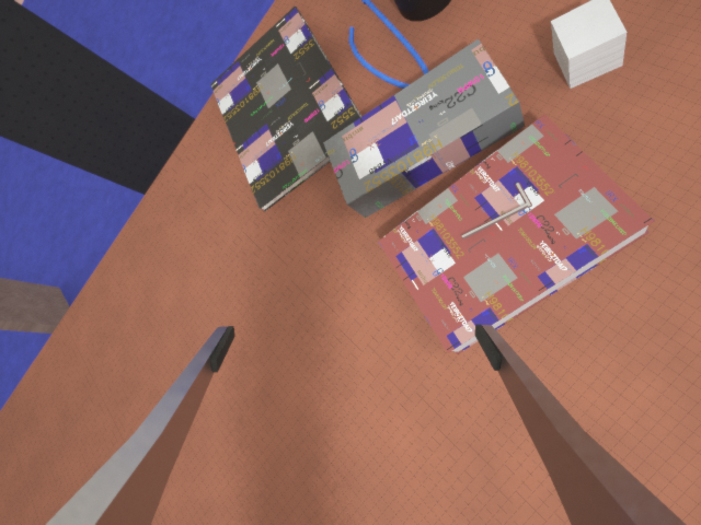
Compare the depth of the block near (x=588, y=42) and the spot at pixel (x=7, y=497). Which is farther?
the spot at pixel (x=7, y=497)

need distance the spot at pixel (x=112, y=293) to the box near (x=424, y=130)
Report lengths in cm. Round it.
around 50 cm

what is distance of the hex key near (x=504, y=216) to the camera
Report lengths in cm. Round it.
around 35 cm

